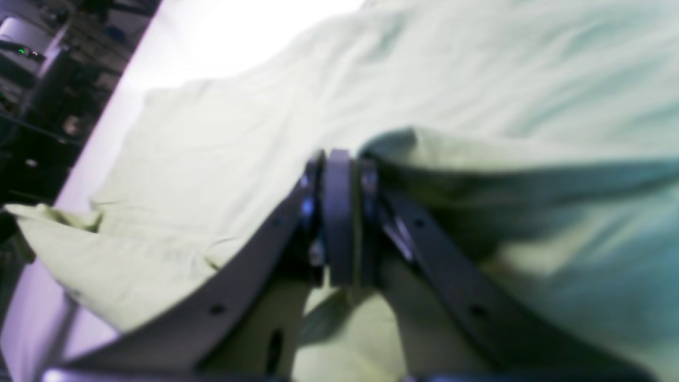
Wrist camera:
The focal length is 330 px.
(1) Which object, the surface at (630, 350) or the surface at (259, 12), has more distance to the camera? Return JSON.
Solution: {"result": "surface at (259, 12)"}
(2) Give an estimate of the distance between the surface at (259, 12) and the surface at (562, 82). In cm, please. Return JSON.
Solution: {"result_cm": 34.3}
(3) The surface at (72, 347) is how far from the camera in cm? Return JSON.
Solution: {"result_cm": 32.4}
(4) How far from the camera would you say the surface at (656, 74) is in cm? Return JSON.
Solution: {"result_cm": 13.2}
